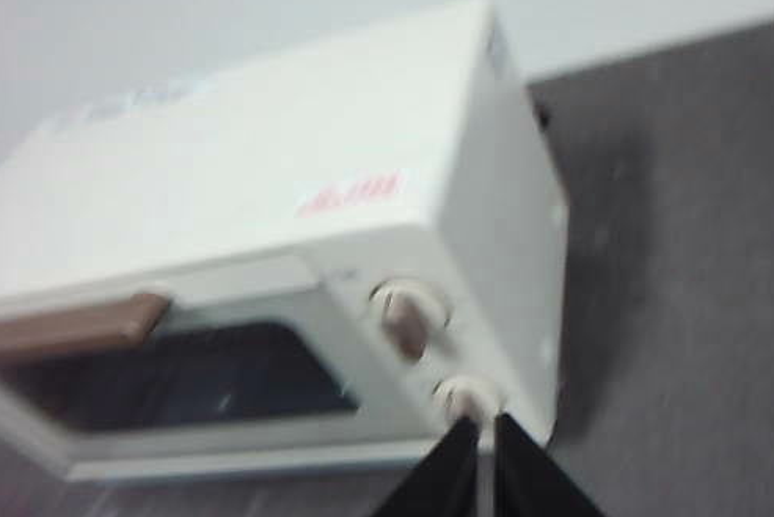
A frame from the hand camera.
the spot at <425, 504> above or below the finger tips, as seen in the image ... below
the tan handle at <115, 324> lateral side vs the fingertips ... left
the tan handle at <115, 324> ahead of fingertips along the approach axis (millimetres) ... 187
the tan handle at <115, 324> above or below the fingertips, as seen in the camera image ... above
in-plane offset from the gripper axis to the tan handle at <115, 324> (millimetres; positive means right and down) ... -166, 69
